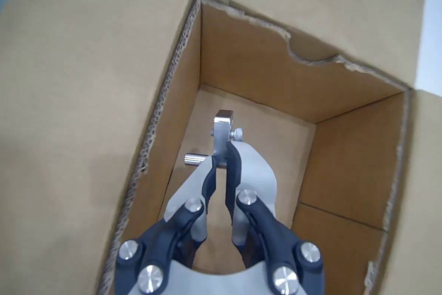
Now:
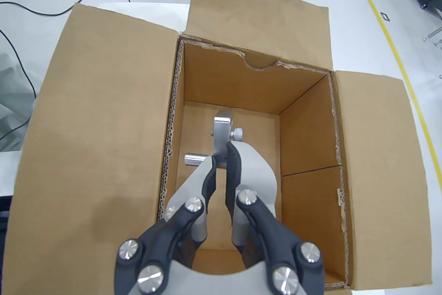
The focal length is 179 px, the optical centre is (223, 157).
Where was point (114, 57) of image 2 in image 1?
[89, 12]
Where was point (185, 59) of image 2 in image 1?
[204, 30]
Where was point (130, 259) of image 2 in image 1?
on the gripper
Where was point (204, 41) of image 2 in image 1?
[233, 6]
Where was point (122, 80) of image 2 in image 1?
[91, 49]
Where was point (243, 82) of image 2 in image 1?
[279, 76]
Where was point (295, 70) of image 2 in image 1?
[361, 75]
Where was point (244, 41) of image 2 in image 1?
[293, 16]
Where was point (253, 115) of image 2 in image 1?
[283, 118]
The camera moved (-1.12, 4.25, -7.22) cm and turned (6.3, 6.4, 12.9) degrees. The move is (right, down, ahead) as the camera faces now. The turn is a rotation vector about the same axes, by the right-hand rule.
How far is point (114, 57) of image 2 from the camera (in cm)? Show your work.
Same point in image 1: (89, 12)
Lens distortion: too large to triangulate
Depth by eye ≈ 18.8 cm
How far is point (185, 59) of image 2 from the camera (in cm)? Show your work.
Same point in image 1: (204, 30)
Lens distortion: too large to triangulate
Depth by eye ≈ 25.9 cm
